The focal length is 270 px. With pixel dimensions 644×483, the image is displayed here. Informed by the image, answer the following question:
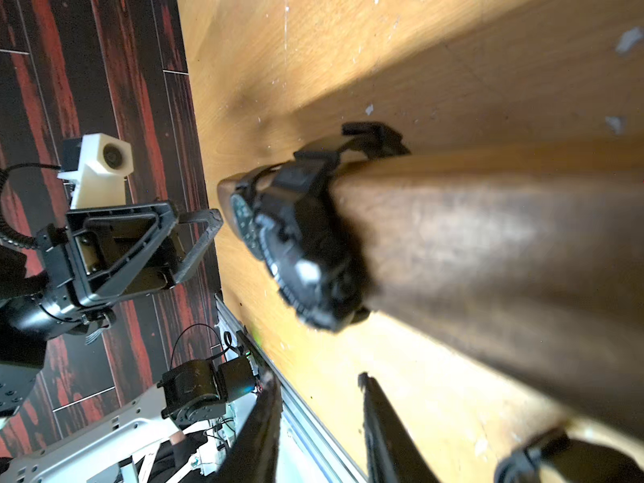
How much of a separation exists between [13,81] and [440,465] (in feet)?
2.761

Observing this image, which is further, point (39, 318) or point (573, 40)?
point (39, 318)

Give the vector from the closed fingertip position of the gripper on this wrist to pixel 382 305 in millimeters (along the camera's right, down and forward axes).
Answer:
(22, -31, -7)

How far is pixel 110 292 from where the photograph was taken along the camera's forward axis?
18.9cm

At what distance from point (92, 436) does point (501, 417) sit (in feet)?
1.607

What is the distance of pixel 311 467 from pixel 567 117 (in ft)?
1.432

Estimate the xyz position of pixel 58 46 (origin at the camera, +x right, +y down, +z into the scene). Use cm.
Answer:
(-52.5, -36.1, 51.7)

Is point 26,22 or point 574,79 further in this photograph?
point 26,22

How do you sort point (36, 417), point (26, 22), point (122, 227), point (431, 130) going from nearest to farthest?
point (431, 130), point (122, 227), point (26, 22), point (36, 417)

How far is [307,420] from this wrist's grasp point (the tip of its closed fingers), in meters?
0.315

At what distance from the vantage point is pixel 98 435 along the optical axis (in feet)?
1.189

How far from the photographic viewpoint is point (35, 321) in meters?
0.225

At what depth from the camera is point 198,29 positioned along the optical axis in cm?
46.9

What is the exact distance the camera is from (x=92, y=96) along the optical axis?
0.556m

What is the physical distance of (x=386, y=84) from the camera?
16.9 cm

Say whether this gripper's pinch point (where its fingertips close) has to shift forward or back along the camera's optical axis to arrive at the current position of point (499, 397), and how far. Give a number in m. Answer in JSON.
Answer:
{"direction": "forward", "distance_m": 0.050}

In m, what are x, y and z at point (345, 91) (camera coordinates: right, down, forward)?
(0.018, -0.103, 0.199)

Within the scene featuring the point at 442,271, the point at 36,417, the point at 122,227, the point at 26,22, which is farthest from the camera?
the point at 36,417

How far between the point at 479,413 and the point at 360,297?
0.401ft

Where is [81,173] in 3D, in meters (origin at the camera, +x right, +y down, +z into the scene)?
(-0.200, -0.053, 0.217)

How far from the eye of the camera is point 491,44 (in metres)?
0.120

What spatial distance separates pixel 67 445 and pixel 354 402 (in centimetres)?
39.7

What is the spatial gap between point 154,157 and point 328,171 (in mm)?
703

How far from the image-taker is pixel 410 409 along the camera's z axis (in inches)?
7.88

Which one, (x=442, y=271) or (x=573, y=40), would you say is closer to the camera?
(x=442, y=271)

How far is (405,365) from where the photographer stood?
0.647 ft

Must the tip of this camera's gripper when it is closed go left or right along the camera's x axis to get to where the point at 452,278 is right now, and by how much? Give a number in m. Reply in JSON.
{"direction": "right", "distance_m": 0.033}
